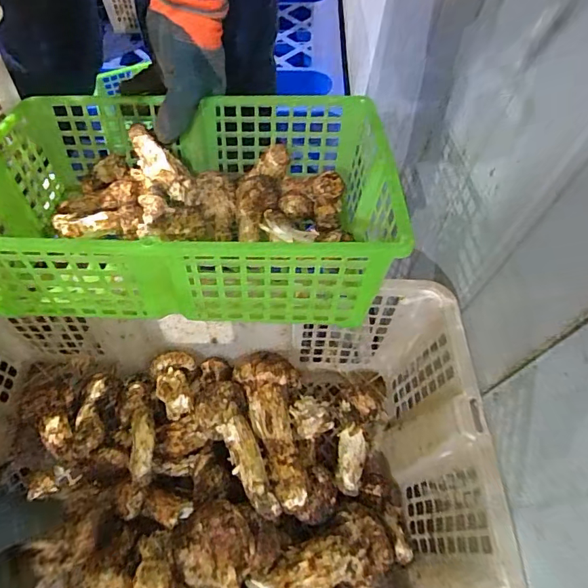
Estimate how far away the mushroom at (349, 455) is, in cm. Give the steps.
Opposite edges: (354, 423), (347, 495)
True size ≈ 7.1 cm
Apparent size = √((354 - 347)² + (495 - 423)²) = 72 px
Focal length ≈ 450 px
Distance from the camera = focal length × true size / apparent size = 450 × 7.1 / 72 = 44.4 cm
